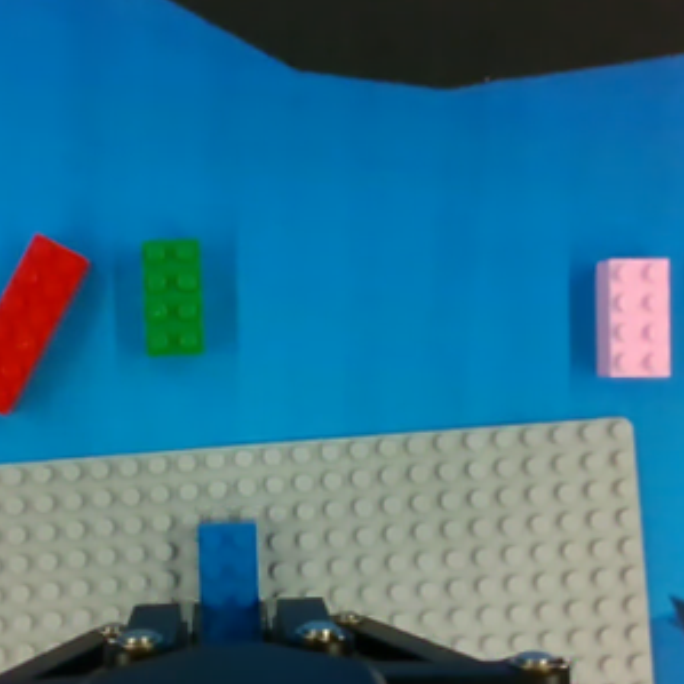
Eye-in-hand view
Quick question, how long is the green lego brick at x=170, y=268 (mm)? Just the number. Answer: 31
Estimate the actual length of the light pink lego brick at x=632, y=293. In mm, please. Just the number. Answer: 32
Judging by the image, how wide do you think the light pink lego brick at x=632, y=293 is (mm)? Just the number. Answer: 19
